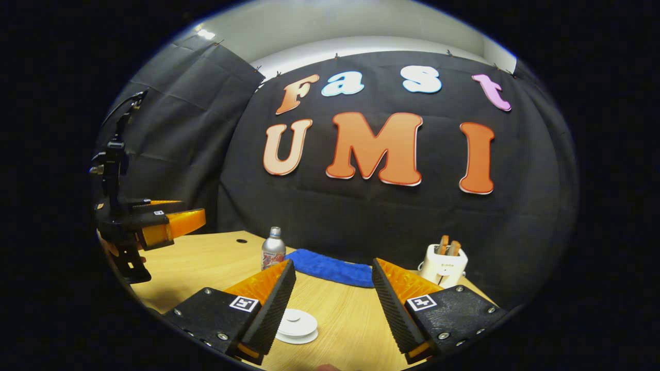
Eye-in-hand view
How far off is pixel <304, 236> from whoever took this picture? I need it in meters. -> 0.671 meters
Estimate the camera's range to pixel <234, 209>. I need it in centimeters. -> 88.5 centimeters
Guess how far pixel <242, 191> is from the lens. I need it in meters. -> 0.875 meters
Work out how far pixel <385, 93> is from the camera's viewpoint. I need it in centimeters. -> 55.7 centimeters
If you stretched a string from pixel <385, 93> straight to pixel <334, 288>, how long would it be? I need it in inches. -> 33.0 inches
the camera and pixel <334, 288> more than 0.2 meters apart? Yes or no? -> yes
